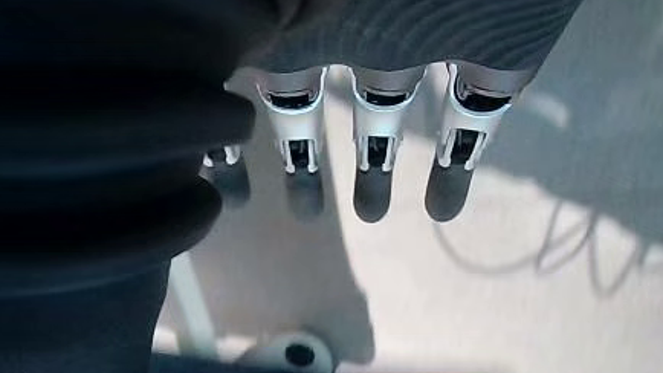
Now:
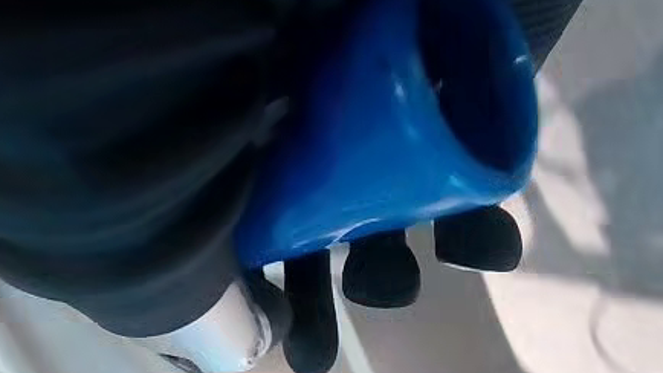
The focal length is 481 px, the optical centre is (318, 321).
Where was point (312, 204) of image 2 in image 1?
moved
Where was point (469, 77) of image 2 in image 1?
moved
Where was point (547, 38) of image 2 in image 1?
on the gripper
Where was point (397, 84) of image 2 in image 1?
moved
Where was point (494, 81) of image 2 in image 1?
moved
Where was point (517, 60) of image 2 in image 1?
moved
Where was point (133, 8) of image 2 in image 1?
on the gripper
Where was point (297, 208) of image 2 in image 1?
moved
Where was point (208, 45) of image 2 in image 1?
on the gripper
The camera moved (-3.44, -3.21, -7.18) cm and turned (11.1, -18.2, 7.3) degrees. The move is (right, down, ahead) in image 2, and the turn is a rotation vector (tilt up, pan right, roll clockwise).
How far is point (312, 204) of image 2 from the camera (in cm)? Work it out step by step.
Match in image 1: it moved, so can't triangulate
Depth: about 7.9 cm
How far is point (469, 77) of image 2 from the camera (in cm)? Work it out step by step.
Match in image 1: it moved, so can't triangulate
Depth: about 7.8 cm
